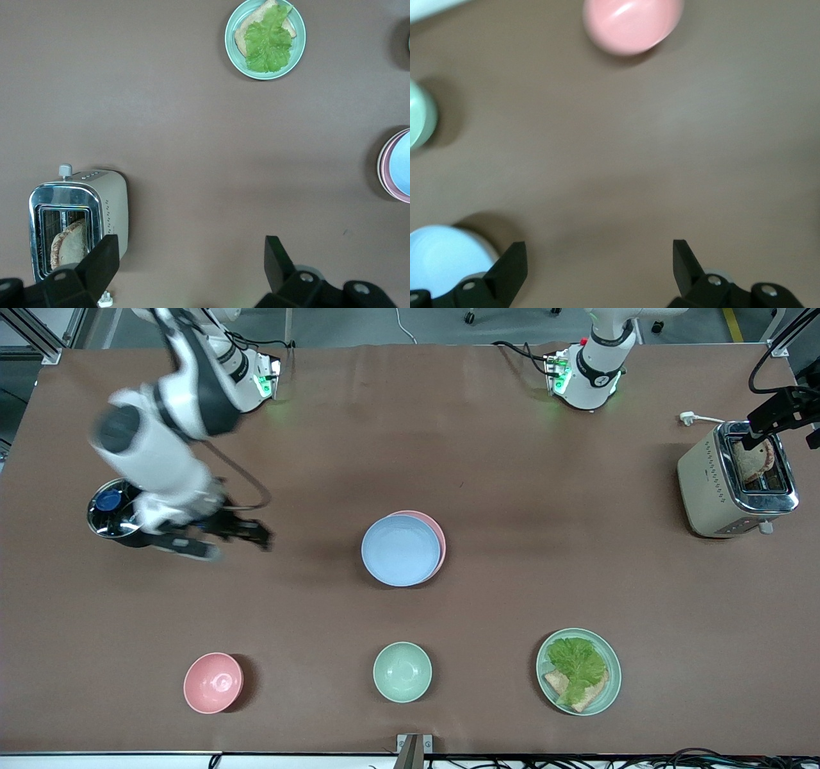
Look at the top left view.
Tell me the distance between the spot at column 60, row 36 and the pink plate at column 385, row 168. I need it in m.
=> Around 0.89 meters
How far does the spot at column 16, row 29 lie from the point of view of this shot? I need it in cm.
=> Around 63 centimeters
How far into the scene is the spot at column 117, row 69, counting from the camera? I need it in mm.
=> Around 638 millimeters
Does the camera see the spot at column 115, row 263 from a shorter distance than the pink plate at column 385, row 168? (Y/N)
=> Y
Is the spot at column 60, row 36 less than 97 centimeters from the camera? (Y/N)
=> Y
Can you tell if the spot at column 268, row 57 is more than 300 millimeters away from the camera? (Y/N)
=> Y
